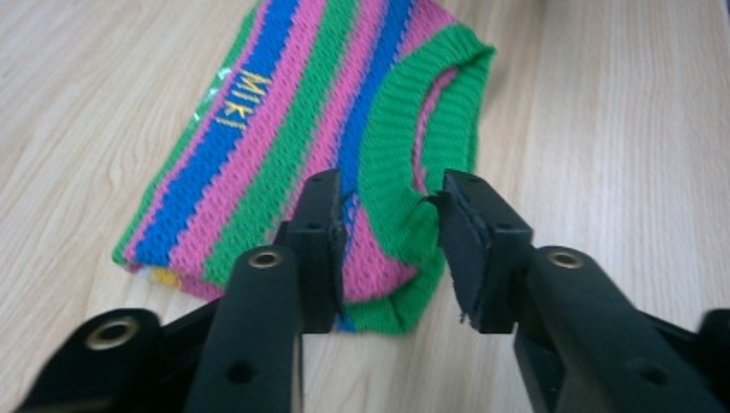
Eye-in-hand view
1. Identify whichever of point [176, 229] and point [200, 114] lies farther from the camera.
point [200, 114]
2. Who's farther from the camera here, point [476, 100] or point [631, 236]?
point [476, 100]
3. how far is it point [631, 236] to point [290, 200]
0.130 m
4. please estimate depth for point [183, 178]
0.153 m
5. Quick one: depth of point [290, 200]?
0.145 m
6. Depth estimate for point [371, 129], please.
0.164 m
